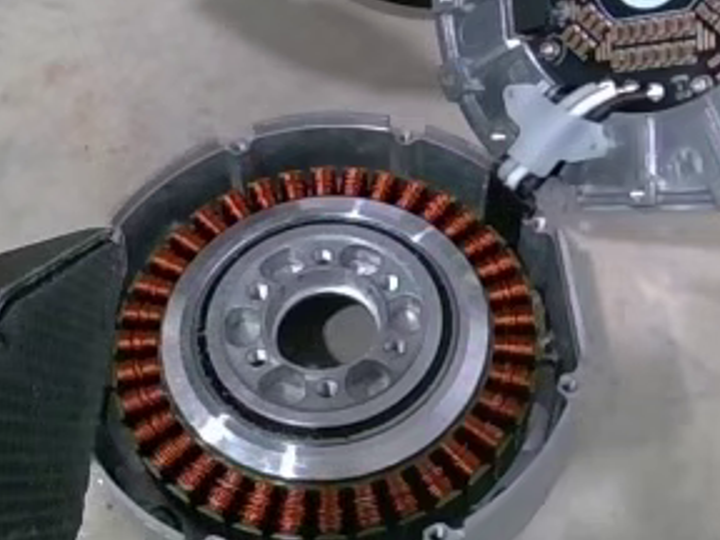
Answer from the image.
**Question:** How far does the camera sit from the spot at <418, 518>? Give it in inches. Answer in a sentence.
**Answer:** By my estimate, the spot at <418, 518> is 6.7in from the camera.

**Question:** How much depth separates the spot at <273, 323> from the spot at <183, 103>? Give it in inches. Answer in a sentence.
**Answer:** The spot at <183, 103> is more remote from the camera than the spot at <273, 323> by 2.2in.

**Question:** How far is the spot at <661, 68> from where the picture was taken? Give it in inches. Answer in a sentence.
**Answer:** The image puts the spot at <661, 68> at a depth of 6.8in.

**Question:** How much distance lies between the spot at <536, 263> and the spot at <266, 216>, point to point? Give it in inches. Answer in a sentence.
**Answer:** The distance from the spot at <536, 263> to the spot at <266, 216> is 2.1in.

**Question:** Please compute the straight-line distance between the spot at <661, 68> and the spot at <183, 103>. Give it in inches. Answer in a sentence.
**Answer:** The real-world distance between the spot at <661, 68> and the spot at <183, 103> is approximately 4.8in.

